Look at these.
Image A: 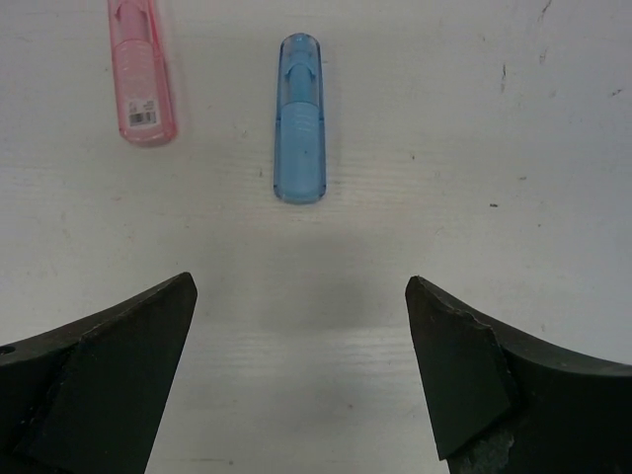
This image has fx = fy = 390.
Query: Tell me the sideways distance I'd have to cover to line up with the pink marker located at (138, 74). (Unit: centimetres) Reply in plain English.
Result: The TCP must translate sideways to align with the pink marker located at (138, 74), by 8.3 cm left.
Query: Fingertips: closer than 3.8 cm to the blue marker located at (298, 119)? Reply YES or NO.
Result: NO
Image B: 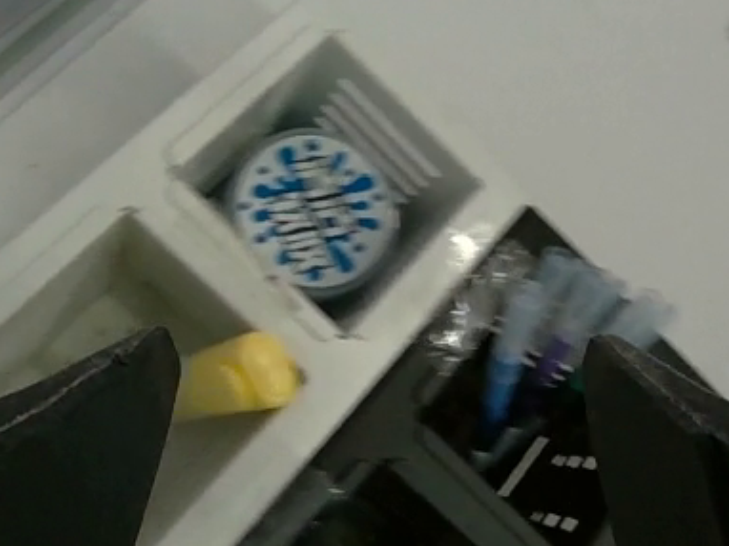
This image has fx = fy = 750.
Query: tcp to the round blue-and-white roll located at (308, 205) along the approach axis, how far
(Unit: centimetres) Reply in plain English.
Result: Moving straight along its axis, the tool tip reaches the level of the round blue-and-white roll located at (308, 205) after 11.1 cm.
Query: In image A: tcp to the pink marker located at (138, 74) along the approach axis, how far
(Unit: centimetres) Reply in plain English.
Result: The forward offset of the pink marker located at (138, 74) from the gripper's fingertips along the gripper's pointing direction is 10.3 cm.
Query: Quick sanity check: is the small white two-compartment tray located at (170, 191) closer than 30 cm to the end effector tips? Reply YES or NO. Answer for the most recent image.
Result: YES
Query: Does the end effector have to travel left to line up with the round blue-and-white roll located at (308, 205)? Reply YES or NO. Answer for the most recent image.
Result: YES
